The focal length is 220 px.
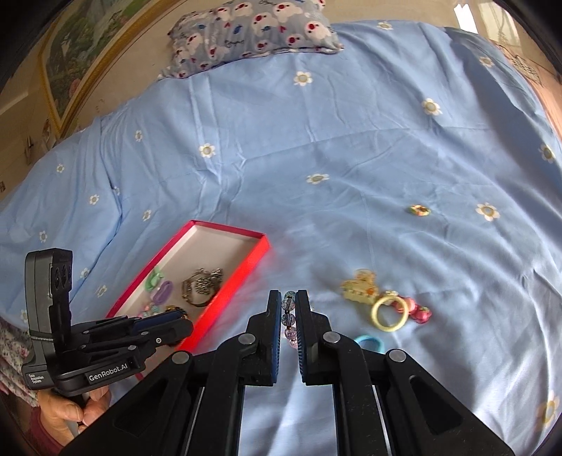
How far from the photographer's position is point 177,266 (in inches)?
14.81

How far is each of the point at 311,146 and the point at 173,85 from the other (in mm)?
496

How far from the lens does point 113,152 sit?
2.046 ft

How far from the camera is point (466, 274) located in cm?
17.9

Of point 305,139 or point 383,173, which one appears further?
point 305,139

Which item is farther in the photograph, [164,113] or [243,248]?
[164,113]

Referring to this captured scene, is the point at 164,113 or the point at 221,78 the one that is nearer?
the point at 221,78

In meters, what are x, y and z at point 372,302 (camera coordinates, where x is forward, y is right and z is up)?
(0.202, 0.089, -0.063)

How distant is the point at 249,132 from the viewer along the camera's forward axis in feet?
1.685

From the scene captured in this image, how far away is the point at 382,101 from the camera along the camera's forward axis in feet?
1.272

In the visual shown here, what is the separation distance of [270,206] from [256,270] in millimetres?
141

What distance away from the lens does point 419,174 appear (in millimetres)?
339

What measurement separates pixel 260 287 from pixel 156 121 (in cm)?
63.3

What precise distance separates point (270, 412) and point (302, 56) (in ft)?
2.264

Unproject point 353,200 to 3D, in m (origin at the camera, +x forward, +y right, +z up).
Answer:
(0.340, 0.111, 0.067)

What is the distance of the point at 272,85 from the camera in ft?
1.502

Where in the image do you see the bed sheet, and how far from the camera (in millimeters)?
(351, 147), 426 millimeters

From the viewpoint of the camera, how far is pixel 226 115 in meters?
0.508
